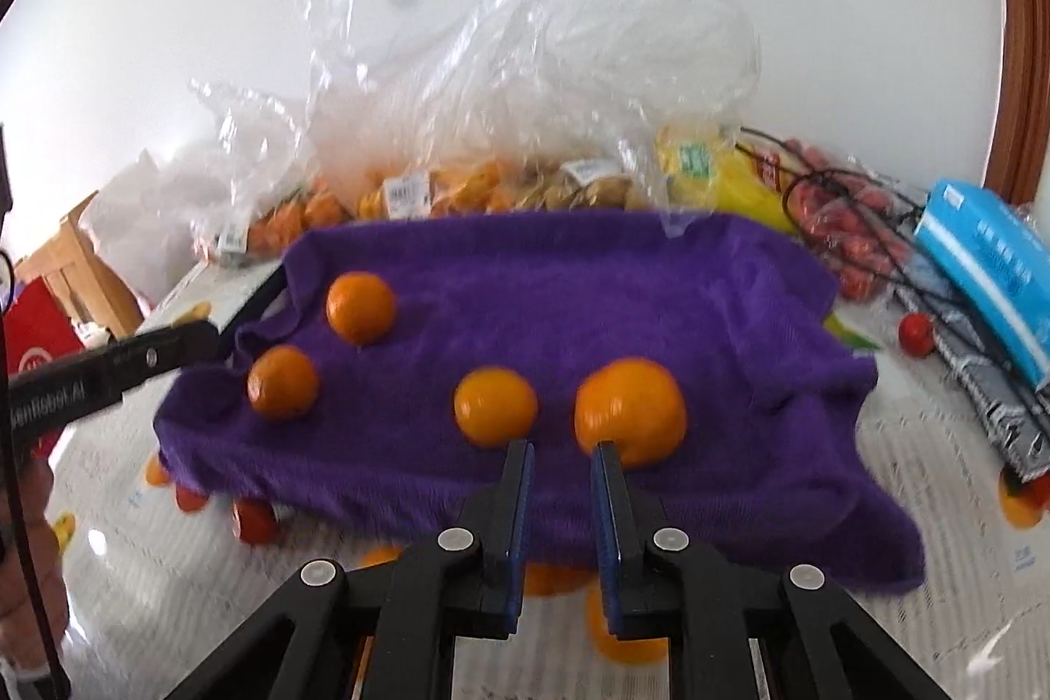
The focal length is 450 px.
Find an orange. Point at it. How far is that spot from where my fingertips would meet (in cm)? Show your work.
Where the fingertips would meet: pixel (565, 463), depth ~ 12.9 cm
Orange: pixel (631, 405), depth ~ 16.0 cm
Forward = object depth - fingertip depth = 16.0 - 12.9 = 3.1 cm
Right of the fingertips ~ 2.4 cm
Down from the fingertips ~ -1.3 cm
Total distance = sqrt(forward**2 + right**2 + down**2) = sqrt(3.1**2 + 2.4**2 + (-1.3)**2) = 4.1 cm
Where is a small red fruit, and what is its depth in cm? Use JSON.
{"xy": [916, 333], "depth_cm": 20.5}
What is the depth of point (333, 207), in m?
0.39
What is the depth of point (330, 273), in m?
0.31
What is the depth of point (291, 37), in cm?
36.2
